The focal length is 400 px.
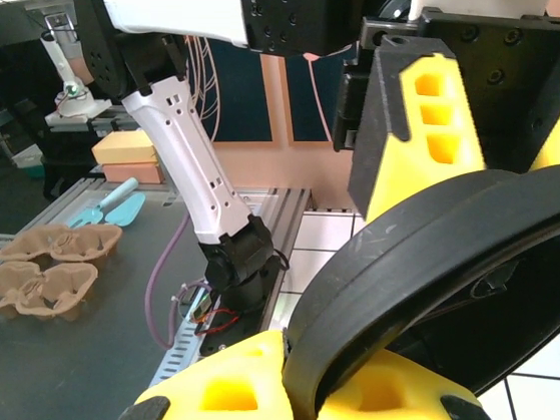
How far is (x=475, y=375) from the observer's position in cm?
11.6

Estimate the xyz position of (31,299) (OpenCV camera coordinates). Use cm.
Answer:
(-37.4, 13.4, 60.5)

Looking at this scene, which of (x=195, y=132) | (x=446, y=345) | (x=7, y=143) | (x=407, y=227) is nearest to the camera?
(x=407, y=227)

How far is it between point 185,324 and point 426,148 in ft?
1.771

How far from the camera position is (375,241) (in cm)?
6.8

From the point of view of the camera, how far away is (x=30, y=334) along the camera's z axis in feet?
1.991

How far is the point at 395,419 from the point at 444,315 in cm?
6.6

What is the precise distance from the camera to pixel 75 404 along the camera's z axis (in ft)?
1.642

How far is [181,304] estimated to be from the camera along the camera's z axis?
0.618 m

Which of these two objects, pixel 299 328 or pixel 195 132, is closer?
pixel 299 328

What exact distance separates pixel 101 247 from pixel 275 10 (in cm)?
60.0

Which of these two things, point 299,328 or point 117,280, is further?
point 117,280

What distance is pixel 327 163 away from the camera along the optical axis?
30.94 inches

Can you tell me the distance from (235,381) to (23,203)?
2.635m

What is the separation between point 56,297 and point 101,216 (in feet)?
0.752

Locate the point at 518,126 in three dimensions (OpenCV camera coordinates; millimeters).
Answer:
(99, -35, 160)

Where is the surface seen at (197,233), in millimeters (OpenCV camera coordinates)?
(-101, 28, 492)

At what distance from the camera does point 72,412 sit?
0.492 m

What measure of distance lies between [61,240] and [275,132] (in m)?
0.432

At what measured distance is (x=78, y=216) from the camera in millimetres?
845

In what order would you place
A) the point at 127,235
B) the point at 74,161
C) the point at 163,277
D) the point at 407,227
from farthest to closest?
1. the point at 74,161
2. the point at 127,235
3. the point at 163,277
4. the point at 407,227

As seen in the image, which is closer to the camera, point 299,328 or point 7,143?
point 299,328

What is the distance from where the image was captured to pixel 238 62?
2.301 feet
